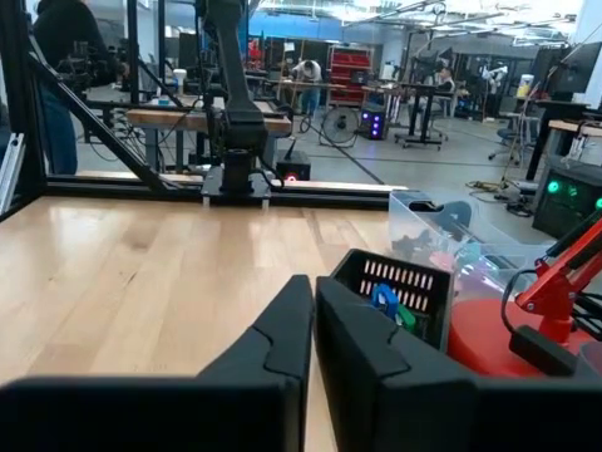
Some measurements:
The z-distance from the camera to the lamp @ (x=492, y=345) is three hundred sixty-eight millimetres.
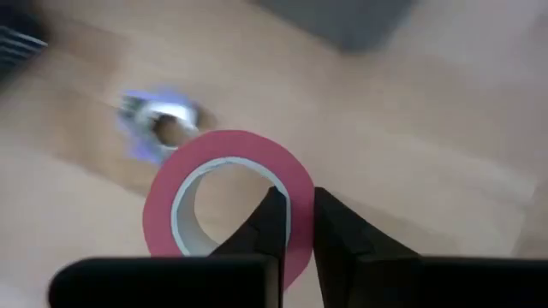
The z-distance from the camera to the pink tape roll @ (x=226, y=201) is one hundred eighty-three millimetres.
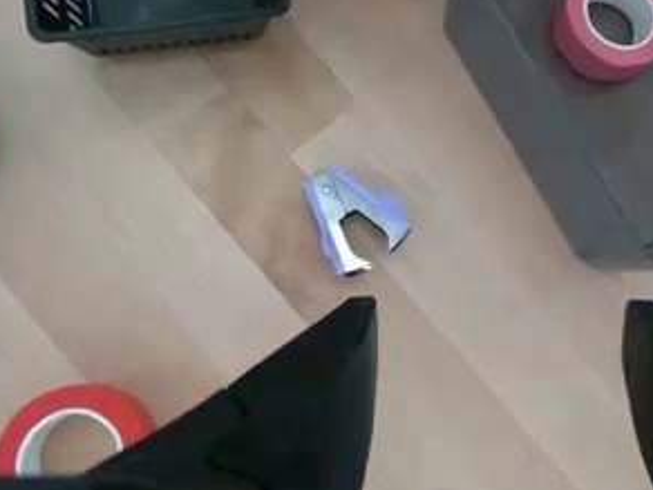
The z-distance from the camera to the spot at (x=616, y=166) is three hundred eighty-three millimetres.
